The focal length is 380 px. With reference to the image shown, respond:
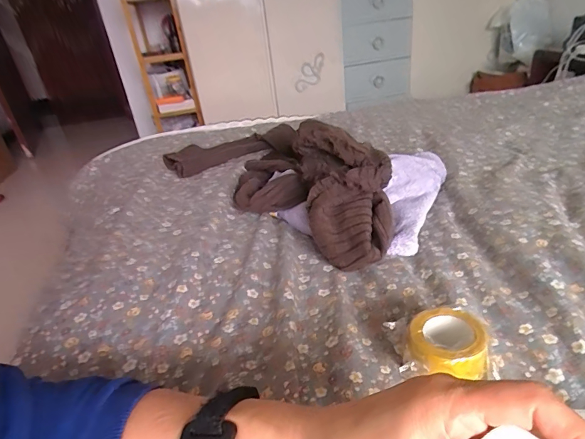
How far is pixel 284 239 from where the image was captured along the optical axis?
52.1 centimetres

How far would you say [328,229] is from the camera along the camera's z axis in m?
0.463

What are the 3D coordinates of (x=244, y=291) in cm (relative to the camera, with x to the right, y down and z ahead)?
(-5.1, 7.9, 41.9)

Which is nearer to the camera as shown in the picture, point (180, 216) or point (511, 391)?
point (511, 391)

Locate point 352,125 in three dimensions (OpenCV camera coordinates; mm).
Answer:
(151, -234, 953)

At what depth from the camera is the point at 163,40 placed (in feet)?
8.318

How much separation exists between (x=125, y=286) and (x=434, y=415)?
38.2cm

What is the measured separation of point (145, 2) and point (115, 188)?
81.93 inches

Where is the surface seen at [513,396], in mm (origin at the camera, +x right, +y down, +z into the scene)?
(95, 76, 162)

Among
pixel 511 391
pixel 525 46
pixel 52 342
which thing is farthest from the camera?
pixel 525 46

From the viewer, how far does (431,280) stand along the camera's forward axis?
43.2 cm

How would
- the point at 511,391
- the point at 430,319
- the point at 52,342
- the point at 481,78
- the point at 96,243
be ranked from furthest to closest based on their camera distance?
the point at 481,78 → the point at 96,243 → the point at 52,342 → the point at 430,319 → the point at 511,391

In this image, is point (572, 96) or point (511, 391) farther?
point (572, 96)

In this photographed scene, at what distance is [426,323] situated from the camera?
1.085 feet

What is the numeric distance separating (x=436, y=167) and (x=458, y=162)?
2.76 inches

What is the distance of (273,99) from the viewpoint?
2619mm

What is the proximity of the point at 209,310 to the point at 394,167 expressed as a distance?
1.159ft

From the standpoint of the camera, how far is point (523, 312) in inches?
14.43

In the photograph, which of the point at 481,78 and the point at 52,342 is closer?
the point at 52,342

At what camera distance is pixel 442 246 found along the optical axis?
19.04 inches

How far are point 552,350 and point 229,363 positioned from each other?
0.924 feet

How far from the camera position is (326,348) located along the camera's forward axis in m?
0.357

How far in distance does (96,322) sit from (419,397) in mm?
357
